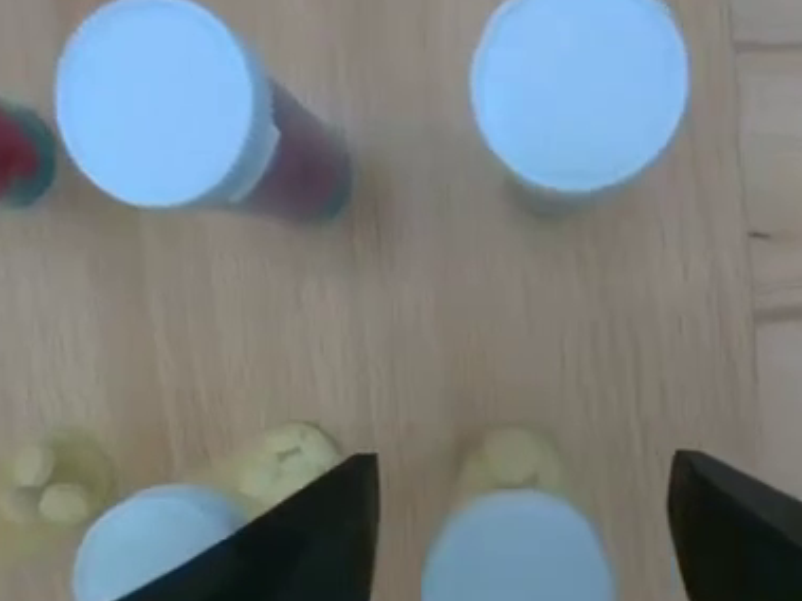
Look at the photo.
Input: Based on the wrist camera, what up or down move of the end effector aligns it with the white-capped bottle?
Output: 0.001 metres down
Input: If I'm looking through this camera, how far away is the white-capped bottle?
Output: approx. 0.087 metres
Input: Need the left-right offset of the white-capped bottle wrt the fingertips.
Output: 0.004 metres left
